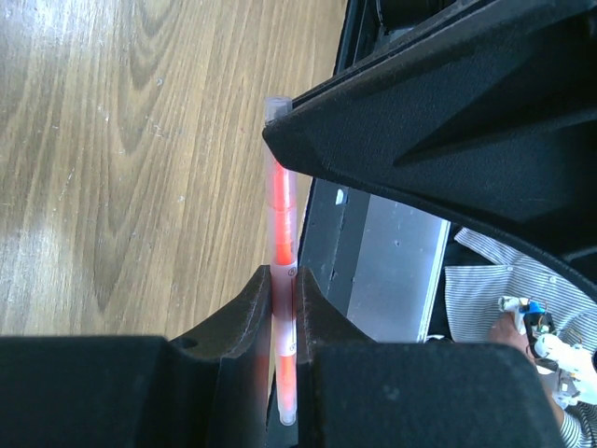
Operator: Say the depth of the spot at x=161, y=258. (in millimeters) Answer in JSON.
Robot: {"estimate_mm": 233}
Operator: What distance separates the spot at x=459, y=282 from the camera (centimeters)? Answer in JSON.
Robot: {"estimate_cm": 97.5}
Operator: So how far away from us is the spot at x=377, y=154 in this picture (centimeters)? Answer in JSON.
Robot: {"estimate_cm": 9.4}
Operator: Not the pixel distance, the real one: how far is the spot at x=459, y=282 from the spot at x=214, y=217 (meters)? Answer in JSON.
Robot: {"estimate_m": 0.876}
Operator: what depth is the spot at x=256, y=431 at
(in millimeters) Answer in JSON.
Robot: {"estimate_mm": 94}
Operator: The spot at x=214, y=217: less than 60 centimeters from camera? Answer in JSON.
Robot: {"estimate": true}
